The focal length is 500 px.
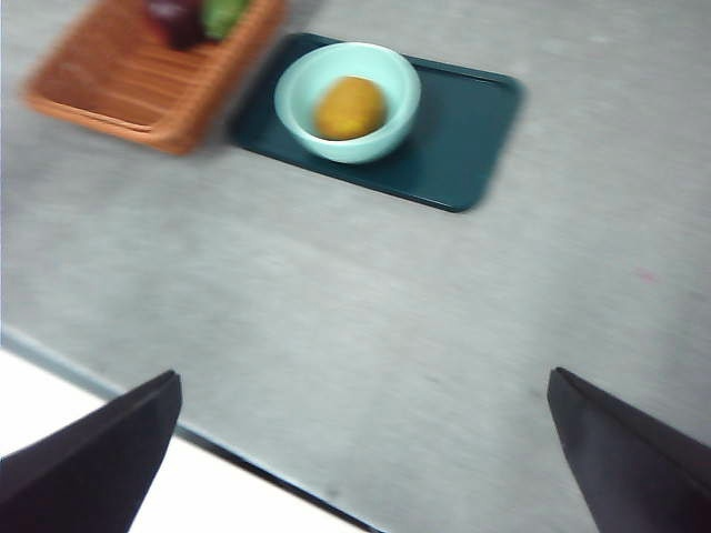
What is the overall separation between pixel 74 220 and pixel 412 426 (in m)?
0.375

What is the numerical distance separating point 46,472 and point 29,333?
0.435 metres

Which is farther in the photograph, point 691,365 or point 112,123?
point 112,123

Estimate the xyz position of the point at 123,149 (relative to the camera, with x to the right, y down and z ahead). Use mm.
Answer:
(-249, -120, 521)

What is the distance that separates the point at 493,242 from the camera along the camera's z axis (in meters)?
0.423

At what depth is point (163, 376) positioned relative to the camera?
0.118 m

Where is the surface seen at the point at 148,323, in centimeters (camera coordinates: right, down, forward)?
(-18.4, 5.0, 42.8)

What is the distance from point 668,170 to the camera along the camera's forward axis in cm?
43.3

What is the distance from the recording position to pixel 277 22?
568mm

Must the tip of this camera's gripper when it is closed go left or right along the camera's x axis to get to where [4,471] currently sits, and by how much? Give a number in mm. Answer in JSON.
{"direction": "left", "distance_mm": 57}

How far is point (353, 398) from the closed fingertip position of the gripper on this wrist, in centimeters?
26.6

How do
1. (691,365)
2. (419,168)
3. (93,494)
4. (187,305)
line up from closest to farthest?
(93,494), (691,365), (187,305), (419,168)

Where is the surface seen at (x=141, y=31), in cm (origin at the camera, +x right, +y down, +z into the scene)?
(-25.3, -26.6, 57.2)

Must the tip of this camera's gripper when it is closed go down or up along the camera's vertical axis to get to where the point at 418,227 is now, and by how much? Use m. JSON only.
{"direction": "up", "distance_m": 0.063}

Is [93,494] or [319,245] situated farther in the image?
[319,245]

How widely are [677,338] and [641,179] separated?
0.142 metres

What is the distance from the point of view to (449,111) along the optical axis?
488 millimetres

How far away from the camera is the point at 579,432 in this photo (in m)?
0.107

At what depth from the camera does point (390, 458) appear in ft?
1.171

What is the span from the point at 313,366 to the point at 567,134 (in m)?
0.310

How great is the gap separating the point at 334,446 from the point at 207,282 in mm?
181

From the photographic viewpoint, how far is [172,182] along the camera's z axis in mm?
494

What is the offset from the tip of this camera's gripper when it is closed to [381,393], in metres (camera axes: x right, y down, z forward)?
(0.012, 0.068, 0.255)

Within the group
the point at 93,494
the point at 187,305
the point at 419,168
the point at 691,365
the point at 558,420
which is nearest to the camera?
the point at 93,494

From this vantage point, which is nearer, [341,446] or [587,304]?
[341,446]

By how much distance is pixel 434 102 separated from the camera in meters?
0.496

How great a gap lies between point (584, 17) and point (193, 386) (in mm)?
526
